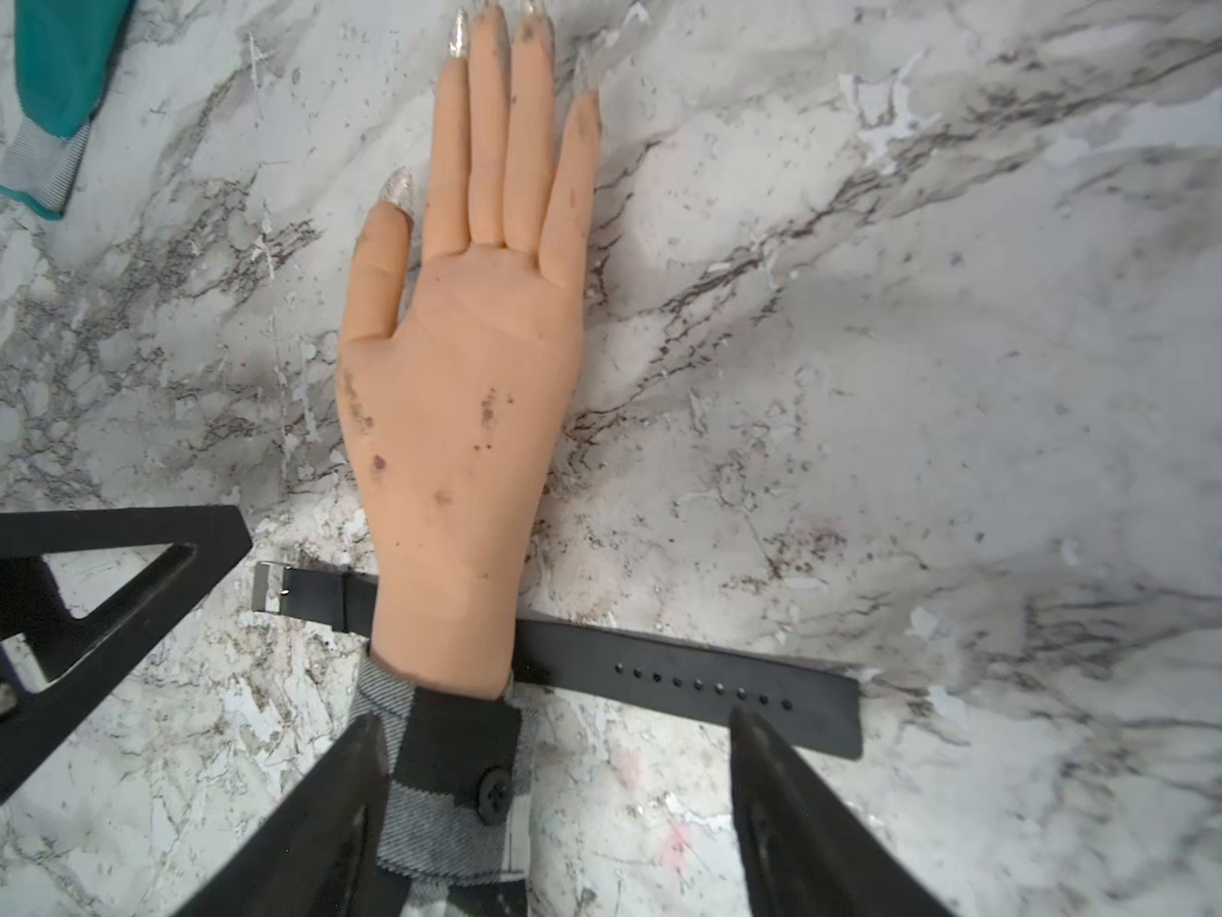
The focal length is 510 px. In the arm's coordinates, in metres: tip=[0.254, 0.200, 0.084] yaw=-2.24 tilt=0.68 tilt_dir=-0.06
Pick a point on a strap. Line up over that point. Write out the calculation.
Strap: at (670, 676)
Spot straight below the gripper: (646, 646)
Error right in the picture ≈ 0.007 m
Error up in the picture ≈ -0.007 m
Picture right, in the arm's axes = (cos(yaw), sin(yaw)) = (cos(-2.24), sin(-2.24)) = (-0.620, -0.784)
Picture up, in the arm's axes = (-sin(yaw), cos(yaw)) = (0.784, -0.620)
Move = error right * picture right + error up * picture up = 0.007 * (-0.620, -0.784) + (-0.007) * (0.784, -0.620) = (-0.010, -0.001) m
Goal = tip + move = (0.254, 0.200) + (-0.010, -0.001) = (0.244, 0.199) m
Distance to move = sqrt((-0.010)^2 + (-0.001)^2) = 0.010 m
Lined up to begin with (within 0.02 m)? 0.010 < 0.02, so yes
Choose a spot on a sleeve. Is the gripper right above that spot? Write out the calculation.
Sleeve: at (460, 743)
Spot straight below the gripper: (646, 646)
Error right in the picture ≈ -0.041 m
Error up in the picture ≈ -0.019 m
Picture right, in the arm's axes = (cos(yaw), sin(yaw)) = (cos(-2.24), sin(-2.24)) = (-0.620, -0.784)
Picture up, in the arm's axes = (-sin(yaw), cos(yaw)) = (0.784, -0.620)
Move = error right * picture right + error up * picture up = -0.041 * (-0.620, -0.784) + (-0.019) * (0.784, -0.620) = (0.011, 0.044) m
Goal = tip + move = (0.254, 0.200) + (0.011, 0.044) = (0.265, 0.244) m
Distance to move = sqrt(0.011^2 + 0.044^2) = 0.045 m
Lined up (within 0.02 m)? 0.045 >= 0.02, so no
